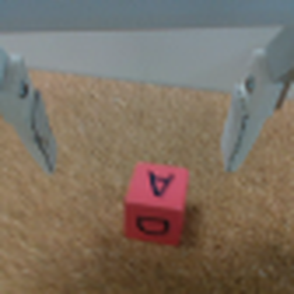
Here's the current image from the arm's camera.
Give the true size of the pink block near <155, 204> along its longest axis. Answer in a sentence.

The real-world length of the pink block near <155, 204> comes to approximately 4.4 centimeters.

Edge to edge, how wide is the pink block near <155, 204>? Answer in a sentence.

The real width of the pink block near <155, 204> is roughly 3.2 centimeters.

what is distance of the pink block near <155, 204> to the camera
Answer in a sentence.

The camera is separated from the pink block near <155, 204> by 20.8 centimeters.

